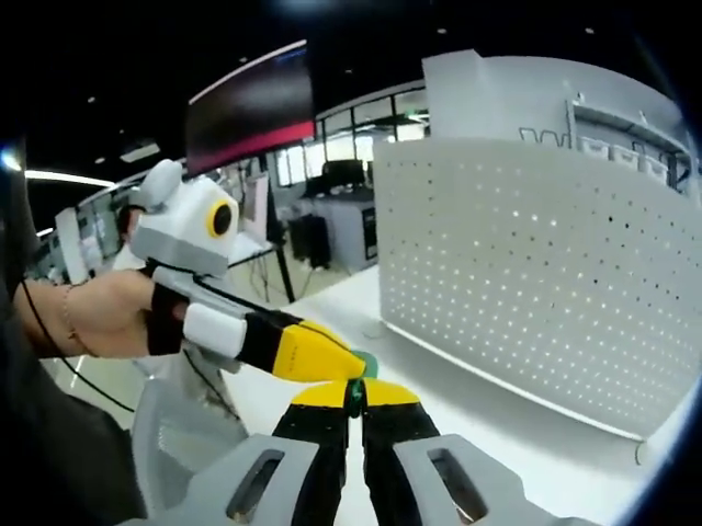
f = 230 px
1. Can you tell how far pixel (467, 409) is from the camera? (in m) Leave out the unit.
0.288
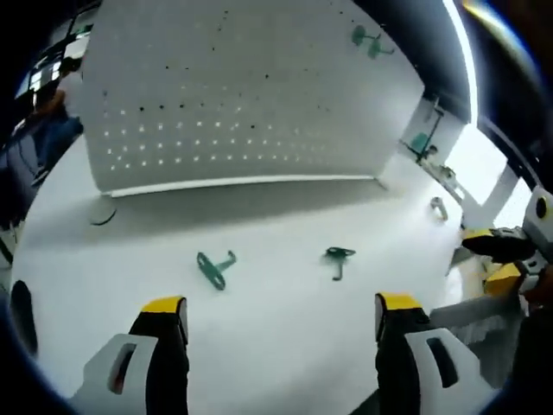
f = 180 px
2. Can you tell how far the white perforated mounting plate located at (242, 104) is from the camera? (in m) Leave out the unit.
0.211
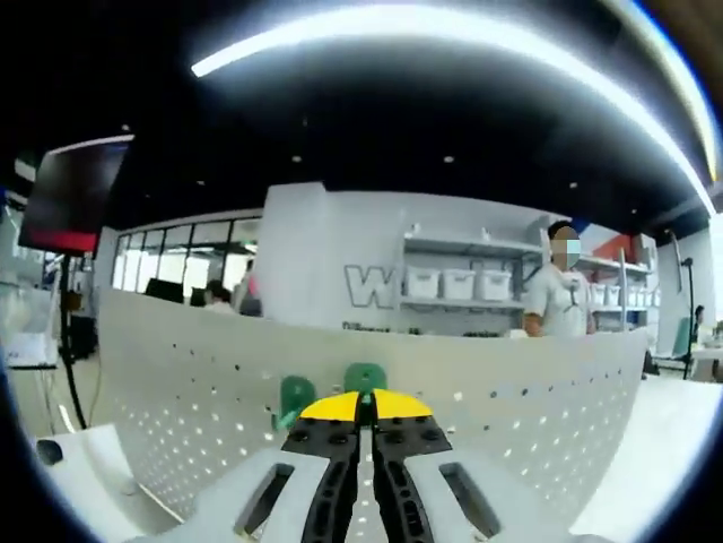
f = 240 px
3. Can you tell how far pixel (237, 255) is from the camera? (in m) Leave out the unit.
3.368
